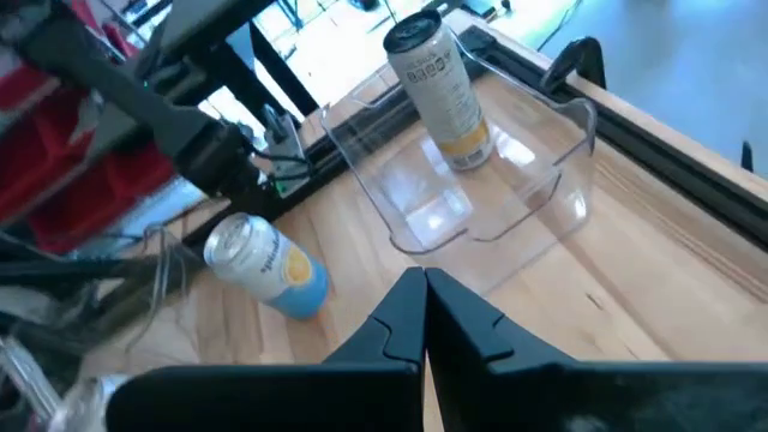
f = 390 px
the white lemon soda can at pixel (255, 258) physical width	6.0 centimeters
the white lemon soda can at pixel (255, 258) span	12.6 centimeters
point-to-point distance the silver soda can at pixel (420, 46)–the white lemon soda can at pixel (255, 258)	22.8 centimeters
